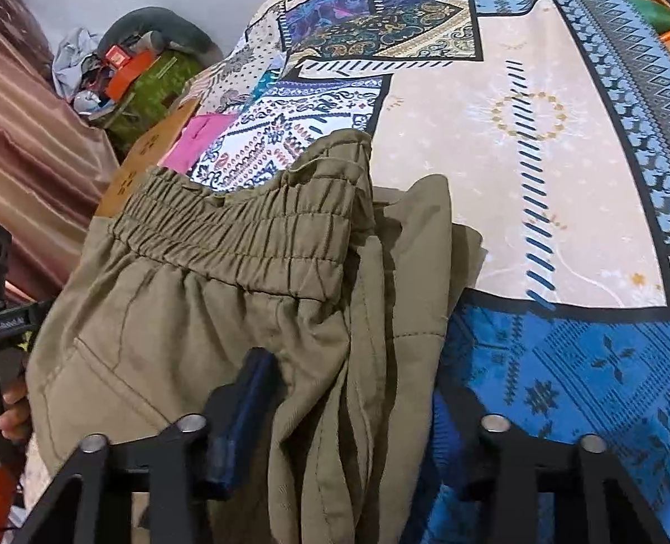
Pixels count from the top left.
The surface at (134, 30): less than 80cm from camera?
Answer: No.
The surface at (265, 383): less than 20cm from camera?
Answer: Yes.
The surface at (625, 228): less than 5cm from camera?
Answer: No.
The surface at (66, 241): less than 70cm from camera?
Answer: No.
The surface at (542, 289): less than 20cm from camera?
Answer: Yes.
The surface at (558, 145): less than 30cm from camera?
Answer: Yes.
